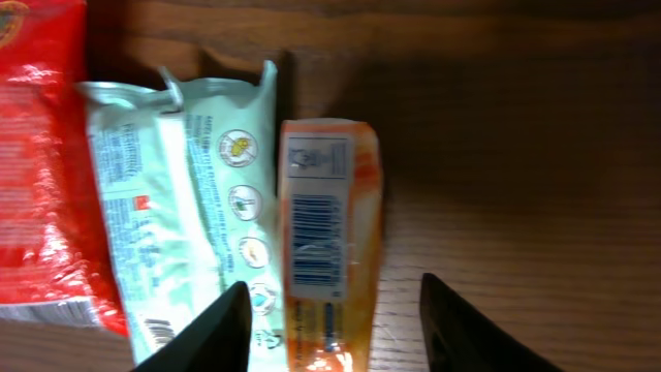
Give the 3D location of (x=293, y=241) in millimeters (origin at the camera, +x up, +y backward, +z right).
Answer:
(-15, -91, -9)

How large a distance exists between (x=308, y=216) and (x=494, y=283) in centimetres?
9.2

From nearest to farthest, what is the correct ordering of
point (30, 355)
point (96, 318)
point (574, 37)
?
point (574, 37) → point (96, 318) → point (30, 355)

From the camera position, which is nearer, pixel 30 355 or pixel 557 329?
pixel 557 329

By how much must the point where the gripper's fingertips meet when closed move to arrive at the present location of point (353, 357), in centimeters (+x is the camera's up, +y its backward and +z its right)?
(-1.5, -0.2, 0.8)

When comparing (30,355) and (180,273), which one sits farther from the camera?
(30,355)

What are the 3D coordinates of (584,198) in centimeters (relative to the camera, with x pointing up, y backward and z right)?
(-0.5, -12.6, 9.8)

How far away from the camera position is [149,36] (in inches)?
5.65

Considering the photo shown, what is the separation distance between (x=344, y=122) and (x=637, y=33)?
0.114 meters

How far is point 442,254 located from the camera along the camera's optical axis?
0.450 feet

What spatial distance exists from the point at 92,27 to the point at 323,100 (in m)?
0.109

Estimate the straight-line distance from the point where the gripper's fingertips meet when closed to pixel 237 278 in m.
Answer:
0.044

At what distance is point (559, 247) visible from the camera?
13.0cm

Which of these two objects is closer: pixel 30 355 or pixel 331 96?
pixel 331 96

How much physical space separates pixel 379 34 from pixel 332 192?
2.99 inches

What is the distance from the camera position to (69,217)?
128 mm

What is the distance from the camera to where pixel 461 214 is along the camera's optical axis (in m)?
0.134

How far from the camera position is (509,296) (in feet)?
0.443

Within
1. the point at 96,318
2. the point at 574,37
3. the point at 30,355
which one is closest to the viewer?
the point at 574,37

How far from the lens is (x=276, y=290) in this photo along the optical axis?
0.405ft

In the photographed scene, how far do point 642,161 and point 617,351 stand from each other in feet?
0.247

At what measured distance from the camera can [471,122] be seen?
129mm

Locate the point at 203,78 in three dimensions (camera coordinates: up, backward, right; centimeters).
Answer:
(4.5, -14.2, -5.3)

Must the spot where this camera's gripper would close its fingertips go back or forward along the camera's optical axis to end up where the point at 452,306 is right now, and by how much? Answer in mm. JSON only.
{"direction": "back", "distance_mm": 22}

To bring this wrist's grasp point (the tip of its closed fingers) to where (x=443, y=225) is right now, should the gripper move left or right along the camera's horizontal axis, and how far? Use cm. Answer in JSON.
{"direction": "right", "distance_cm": 4.7}

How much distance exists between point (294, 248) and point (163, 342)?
0.278 feet

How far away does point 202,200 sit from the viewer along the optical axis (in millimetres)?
121
